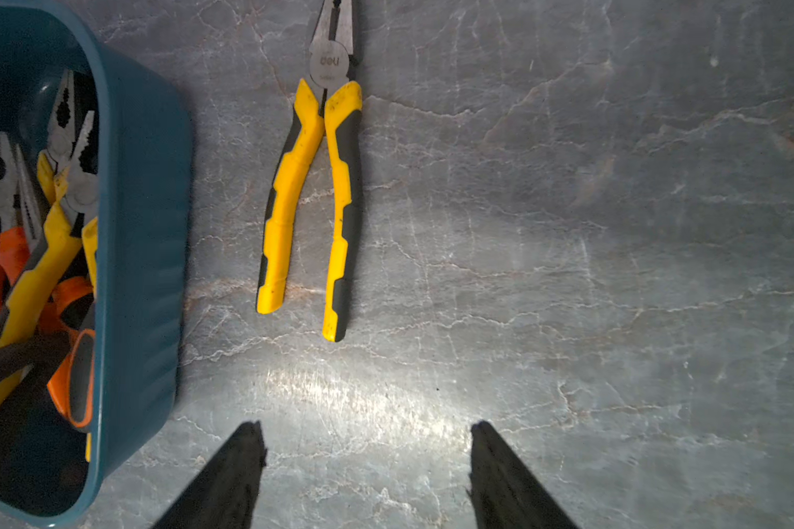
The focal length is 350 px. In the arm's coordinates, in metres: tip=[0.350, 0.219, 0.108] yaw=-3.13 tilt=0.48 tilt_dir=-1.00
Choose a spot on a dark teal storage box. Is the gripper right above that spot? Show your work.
Dark teal storage box: at (141, 215)
Going straight down, the gripper lands at: (410, 336)
Error right in the picture: about -0.130 m
Error up in the picture: about 0.061 m
Picture right, in the arm's axes = (cos(yaw), sin(yaw)) = (cos(-3.13), sin(-3.13)) = (-1.000, -0.012)
Picture up, in the arm's axes = (-sin(yaw), cos(yaw)) = (0.012, -1.000)
Move = error right * picture right + error up * picture up = -0.130 * (-1.000, -0.012) + 0.061 * (0.012, -1.000) = (0.131, -0.059) m
New position = tip + move = (0.350, 0.219) + (0.131, -0.059) = (0.481, 0.160) m
Distance to move = sqrt(0.131^2 + (-0.059)^2) = 0.144 m
Lined up (within 0.02 m)? 0.144 >= 0.02, so no
